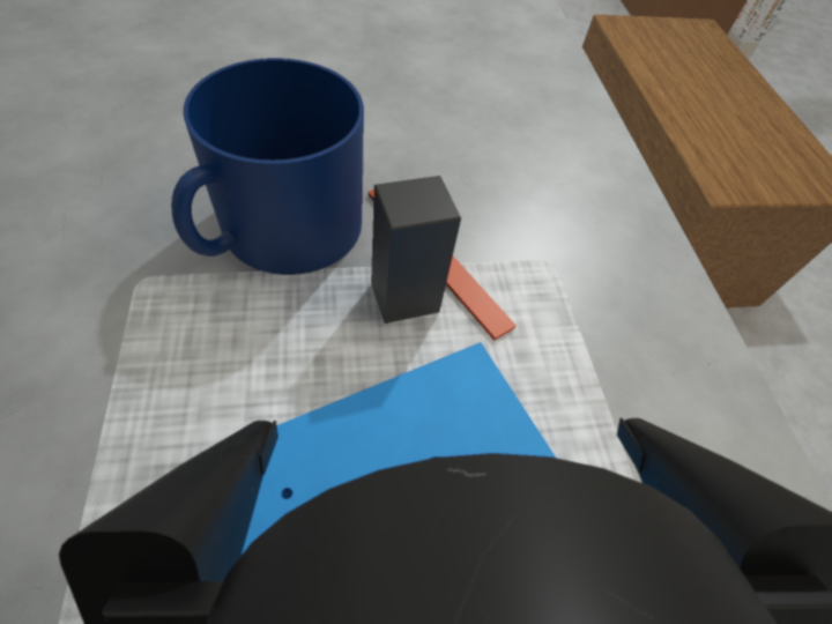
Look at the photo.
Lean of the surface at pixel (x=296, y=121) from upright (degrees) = 0°
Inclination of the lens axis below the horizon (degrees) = 55°
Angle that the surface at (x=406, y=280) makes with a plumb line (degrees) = 0°
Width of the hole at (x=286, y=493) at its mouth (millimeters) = 5 millimeters
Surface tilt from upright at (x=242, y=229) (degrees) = 1°
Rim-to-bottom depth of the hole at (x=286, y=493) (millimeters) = 7 millimeters
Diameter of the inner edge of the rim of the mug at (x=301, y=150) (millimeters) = 91 millimeters
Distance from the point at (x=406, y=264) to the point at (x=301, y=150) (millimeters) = 147 millimeters
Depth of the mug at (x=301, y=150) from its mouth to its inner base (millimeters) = 82 millimeters
